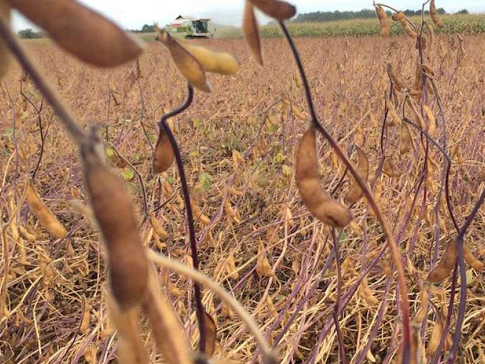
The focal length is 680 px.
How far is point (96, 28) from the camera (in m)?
0.284
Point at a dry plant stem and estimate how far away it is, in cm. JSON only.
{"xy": [365, 192], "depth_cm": 39.8}
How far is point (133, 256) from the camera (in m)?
0.285
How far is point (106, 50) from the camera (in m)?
0.283
